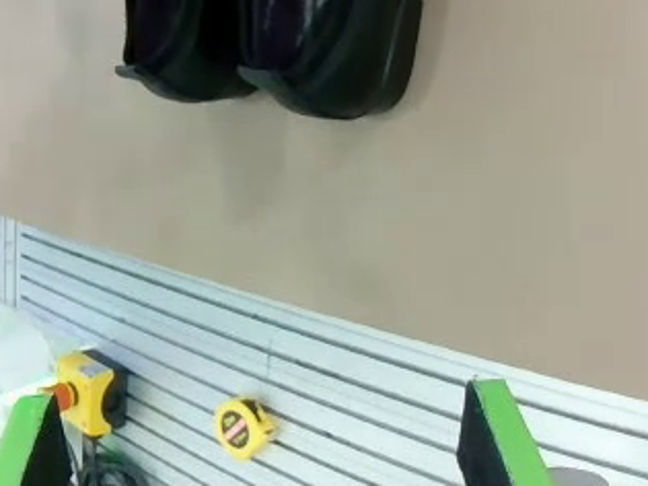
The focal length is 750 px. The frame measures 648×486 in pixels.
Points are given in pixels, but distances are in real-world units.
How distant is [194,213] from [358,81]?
21.4 cm

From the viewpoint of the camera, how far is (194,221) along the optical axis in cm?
55.9

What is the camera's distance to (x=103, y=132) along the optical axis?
615 millimetres

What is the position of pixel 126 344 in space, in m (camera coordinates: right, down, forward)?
(-0.231, 0.123, 0.859)

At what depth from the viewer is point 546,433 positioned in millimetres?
551

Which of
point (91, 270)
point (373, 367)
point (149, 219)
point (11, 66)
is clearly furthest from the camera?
point (91, 270)

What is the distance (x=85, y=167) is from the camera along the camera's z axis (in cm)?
63.7

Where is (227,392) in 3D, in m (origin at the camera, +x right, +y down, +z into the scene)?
(-0.098, 0.155, 0.762)

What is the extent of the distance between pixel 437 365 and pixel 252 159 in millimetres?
232

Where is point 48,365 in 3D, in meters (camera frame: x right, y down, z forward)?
(-0.356, 0.164, 0.924)

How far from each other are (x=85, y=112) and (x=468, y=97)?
14.41 inches

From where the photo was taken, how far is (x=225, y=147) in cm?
53.2

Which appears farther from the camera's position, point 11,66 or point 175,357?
point 175,357

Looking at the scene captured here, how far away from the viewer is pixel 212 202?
547mm

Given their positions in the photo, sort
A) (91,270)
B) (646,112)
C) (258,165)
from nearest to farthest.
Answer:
(646,112)
(258,165)
(91,270)

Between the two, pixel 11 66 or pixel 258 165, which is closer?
pixel 258 165

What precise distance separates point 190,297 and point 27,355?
29.2cm

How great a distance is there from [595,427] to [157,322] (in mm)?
487

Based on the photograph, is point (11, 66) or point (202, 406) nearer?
point (11, 66)

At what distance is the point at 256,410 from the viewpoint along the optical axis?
722 mm

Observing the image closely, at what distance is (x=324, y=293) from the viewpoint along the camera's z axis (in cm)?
49.3

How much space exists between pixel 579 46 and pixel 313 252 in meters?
0.218

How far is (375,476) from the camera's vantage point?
657 millimetres
